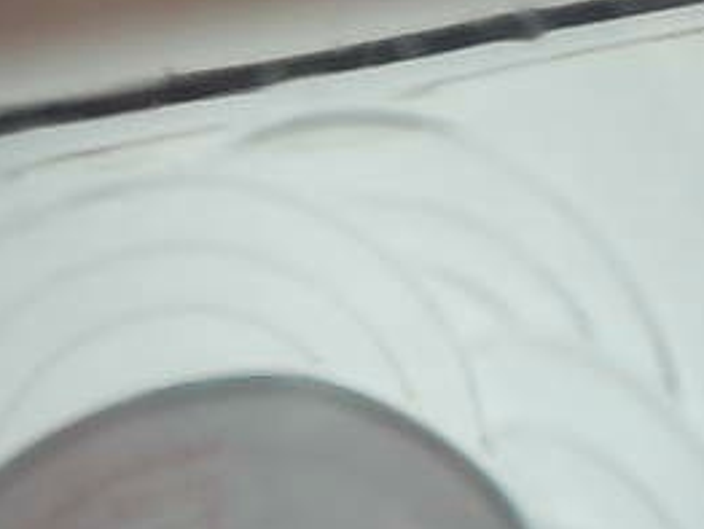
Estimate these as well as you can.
point 632,165 depth from viewpoint:
0.345m
distance from camera to point 28,17:
0.383m
3D distance between point 28,17 and point 227,57:
0.066m
depth of point 595,28:
0.398m
range point 162,25 to point 595,28:
0.141m
point 681,46 camera depth:
0.393m
